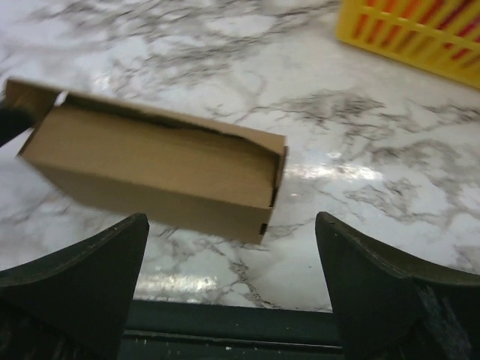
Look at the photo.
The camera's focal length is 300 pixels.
Comparing the plain brown cardboard paper box and the yellow basket, the more distant object is the yellow basket.
A ruler laid along the plain brown cardboard paper box would read about 177 millimeters.
